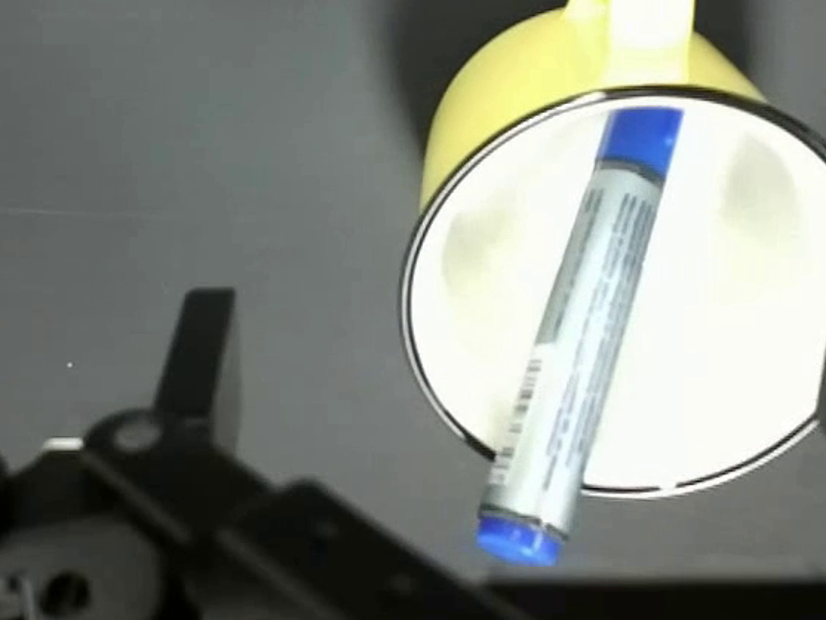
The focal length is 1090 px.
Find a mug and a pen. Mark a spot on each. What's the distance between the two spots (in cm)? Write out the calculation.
Mug: pixel (515, 85), depth ≈ 23.5 cm
Pen: pixel (587, 328), depth ≈ 21.7 cm
Difference across the image ≈ 5.2 cm
Depth difference = 23.5 - 21.7 = 1.8 cm
Distance = √(difference across the image² + depth difference²) = √(5.2² + 1.8²) = 5.5 cm
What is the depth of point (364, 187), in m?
0.314
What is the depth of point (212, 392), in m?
0.127
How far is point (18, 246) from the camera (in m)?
0.334
